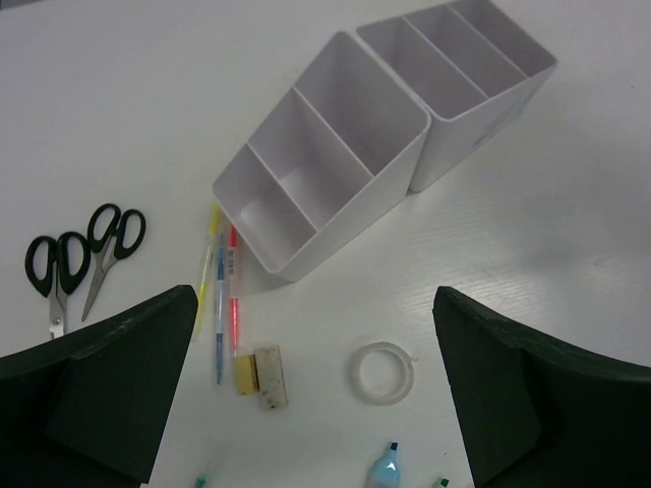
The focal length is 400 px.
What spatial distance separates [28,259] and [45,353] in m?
0.38

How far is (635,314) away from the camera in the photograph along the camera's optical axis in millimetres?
334

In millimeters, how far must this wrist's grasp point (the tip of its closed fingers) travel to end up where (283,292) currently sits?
219

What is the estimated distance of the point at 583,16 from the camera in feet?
1.32

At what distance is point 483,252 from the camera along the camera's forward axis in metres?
0.36

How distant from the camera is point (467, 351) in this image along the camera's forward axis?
0.374ft

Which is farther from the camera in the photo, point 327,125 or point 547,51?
point 547,51

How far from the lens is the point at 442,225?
0.37m

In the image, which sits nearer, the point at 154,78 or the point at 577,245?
the point at 577,245

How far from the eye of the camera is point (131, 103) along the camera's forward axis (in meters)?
0.42

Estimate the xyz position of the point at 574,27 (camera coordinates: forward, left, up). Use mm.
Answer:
(400, -251, 225)

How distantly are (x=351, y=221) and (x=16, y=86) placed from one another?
42.3 centimetres

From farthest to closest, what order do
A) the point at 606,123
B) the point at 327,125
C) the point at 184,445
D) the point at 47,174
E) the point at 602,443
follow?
the point at 47,174, the point at 606,123, the point at 184,445, the point at 327,125, the point at 602,443

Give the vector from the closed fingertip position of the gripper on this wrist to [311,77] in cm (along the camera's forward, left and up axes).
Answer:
(13.3, 0.6, 13.9)

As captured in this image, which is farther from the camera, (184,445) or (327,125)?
(184,445)

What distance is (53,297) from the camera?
14.82 inches

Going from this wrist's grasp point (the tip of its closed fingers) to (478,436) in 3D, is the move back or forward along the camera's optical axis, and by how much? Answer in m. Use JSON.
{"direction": "back", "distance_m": 0.043}

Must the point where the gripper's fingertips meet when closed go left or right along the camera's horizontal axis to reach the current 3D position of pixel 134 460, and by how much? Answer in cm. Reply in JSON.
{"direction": "left", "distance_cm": 4.6}

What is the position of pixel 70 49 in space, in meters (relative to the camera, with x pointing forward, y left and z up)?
(0.448, 0.294, 0.228)

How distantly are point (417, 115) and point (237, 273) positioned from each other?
0.21m

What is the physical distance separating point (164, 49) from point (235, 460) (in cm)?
42.7

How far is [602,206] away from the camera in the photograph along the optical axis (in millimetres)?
357

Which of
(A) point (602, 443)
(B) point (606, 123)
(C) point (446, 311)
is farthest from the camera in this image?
(B) point (606, 123)

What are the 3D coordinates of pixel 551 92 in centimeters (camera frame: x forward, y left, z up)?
(38.7, -22.0, 15.4)

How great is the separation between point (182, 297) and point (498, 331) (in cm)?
10.2

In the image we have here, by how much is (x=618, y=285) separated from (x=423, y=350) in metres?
0.18

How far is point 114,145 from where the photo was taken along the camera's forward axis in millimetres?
414
